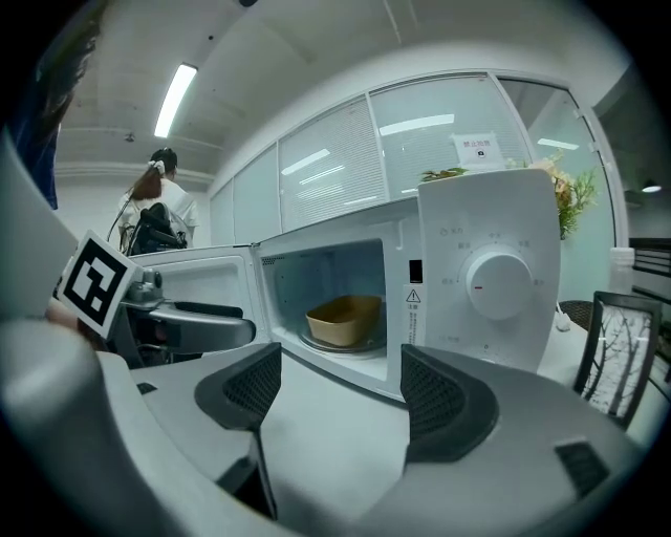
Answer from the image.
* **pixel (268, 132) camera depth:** 1559 mm.
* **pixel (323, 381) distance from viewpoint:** 236 mm.
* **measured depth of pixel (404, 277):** 145 mm.
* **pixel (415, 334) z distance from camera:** 142 mm.
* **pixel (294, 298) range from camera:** 406 mm.
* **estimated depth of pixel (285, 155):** 1469 mm.
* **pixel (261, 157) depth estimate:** 1667 mm.
